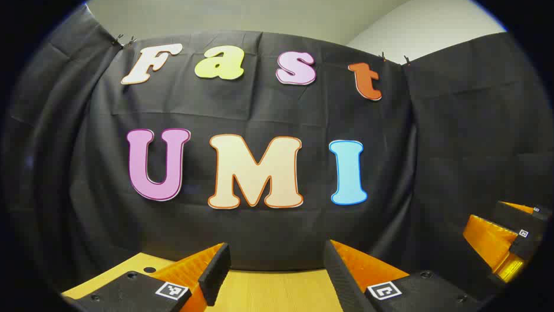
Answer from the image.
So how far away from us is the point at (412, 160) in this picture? 0.663 m
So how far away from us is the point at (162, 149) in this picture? 0.540 m
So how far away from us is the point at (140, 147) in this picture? 0.520 m
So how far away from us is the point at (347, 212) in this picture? 0.596 m
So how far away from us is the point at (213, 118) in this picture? 0.579 m
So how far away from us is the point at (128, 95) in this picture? 0.523 m
